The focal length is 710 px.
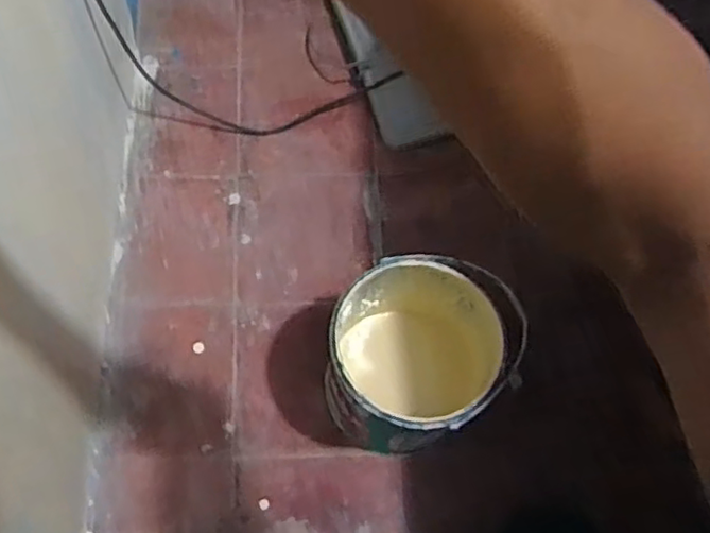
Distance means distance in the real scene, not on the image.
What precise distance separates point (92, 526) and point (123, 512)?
3.7 cm

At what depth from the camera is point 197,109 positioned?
1.052 meters

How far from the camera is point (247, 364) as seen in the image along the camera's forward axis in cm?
90.2

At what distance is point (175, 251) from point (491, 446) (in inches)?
19.32

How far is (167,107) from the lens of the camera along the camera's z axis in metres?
1.053

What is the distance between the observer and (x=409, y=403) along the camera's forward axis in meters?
0.894

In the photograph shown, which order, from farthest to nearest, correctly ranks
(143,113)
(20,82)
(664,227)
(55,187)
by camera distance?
(143,113)
(55,187)
(20,82)
(664,227)

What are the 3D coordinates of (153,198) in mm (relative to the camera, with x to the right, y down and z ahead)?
(-286, -97, 986)

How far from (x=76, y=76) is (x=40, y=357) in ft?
1.136

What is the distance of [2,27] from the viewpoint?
0.597 meters

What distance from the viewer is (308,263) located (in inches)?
38.33

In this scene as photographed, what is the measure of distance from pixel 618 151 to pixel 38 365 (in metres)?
0.594

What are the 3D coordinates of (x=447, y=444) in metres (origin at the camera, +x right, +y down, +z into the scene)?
(0.116, 0.225, 0.906)

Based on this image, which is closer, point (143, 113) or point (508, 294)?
point (508, 294)

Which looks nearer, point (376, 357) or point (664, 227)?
point (664, 227)

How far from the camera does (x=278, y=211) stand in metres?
0.995

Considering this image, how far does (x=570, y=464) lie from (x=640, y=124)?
2.442 feet

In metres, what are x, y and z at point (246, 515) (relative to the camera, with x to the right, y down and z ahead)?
(-0.128, 0.295, 0.831)

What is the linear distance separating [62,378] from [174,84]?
20.60 inches

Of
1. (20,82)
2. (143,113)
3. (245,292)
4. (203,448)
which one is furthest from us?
(143,113)

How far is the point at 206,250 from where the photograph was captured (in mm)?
960

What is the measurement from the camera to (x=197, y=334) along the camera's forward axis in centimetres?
91.0

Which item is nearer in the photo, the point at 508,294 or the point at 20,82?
the point at 20,82
